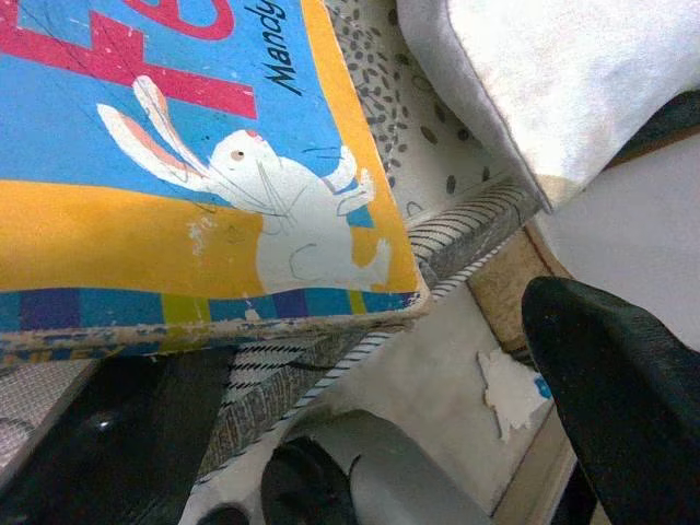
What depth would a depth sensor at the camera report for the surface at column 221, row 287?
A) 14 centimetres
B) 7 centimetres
B) 7 centimetres

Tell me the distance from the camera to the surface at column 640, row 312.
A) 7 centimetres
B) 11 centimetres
A) 7 centimetres

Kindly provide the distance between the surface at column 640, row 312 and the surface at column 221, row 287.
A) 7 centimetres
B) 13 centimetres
A) 7 centimetres

